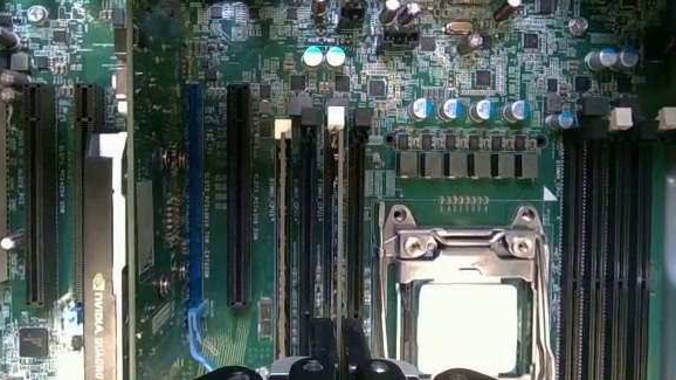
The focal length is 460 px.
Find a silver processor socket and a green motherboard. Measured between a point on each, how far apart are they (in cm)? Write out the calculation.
Silver processor socket: pixel (466, 305), depth ≈ 19.1 cm
Green motherboard: pixel (442, 60), depth ≈ 19.5 cm
Gap in the image plane ≈ 10.4 cm
Depth gap = 19.5 - 19.1 = 0.4 cm
Straight-line distance = √(gap in the image plane² + depth gap²) = √(10.4² + 0.4²) = 10.4 cm
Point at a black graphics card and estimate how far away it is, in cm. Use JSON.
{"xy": [104, 281], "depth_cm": 12.4}
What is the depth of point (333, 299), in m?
0.193
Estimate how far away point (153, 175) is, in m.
0.140
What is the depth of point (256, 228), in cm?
19.4
